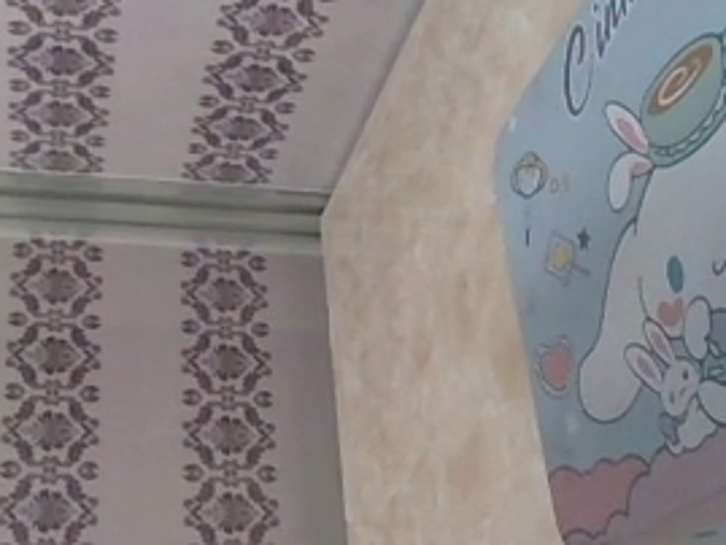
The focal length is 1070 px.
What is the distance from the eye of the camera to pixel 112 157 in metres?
0.808

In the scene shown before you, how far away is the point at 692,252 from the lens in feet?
0.740

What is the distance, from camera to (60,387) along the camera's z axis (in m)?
0.772

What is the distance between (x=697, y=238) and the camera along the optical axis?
8.81 inches

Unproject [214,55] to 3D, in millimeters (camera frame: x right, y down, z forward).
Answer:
(-101, -146, 716)

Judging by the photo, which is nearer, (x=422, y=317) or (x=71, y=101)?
(x=422, y=317)

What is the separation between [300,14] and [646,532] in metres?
0.513

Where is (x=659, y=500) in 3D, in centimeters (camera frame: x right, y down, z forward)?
(6.3, 4.9, 23.1)

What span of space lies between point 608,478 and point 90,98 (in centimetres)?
57.8

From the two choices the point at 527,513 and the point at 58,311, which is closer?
the point at 527,513

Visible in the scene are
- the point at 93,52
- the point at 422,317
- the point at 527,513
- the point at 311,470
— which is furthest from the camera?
the point at 311,470

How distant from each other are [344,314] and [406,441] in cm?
16.0

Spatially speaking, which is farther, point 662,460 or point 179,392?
point 179,392

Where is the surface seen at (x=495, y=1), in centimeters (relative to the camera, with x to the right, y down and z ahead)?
(6.3, -13.1, 52.6)

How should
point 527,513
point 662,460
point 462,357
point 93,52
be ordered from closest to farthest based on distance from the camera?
point 662,460 < point 527,513 < point 462,357 < point 93,52

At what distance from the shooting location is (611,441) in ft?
0.825

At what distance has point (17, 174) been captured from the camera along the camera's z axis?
809 mm

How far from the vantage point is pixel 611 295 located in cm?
25.5

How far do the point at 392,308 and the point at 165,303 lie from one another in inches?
9.69

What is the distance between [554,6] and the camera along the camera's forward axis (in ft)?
1.515

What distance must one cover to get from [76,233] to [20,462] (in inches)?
7.57

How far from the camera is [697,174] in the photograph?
22.5cm
